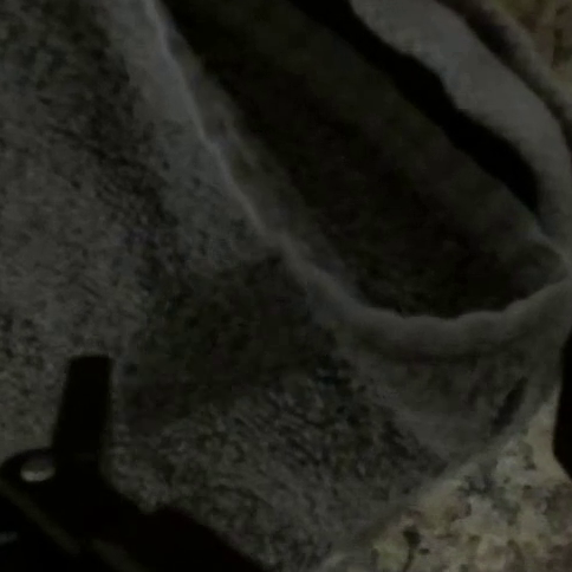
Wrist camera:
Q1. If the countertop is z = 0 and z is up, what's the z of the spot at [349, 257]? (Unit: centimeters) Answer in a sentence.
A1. Its height is 5.3 centimetres.

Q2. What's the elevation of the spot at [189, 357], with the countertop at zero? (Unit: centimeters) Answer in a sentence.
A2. Its height is 4.9 centimetres.

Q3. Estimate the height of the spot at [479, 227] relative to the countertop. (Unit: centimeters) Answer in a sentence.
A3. Its height is 5.5 centimetres.

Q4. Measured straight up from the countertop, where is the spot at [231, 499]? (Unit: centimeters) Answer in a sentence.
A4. It's 5.0 centimetres up.

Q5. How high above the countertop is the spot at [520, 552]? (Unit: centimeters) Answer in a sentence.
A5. Its height is 0.0 centimetres.

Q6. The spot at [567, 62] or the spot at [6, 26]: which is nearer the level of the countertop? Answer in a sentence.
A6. It's the spot at [567, 62].

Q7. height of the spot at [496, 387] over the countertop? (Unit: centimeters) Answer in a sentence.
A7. Its height is 6.8 centimetres.

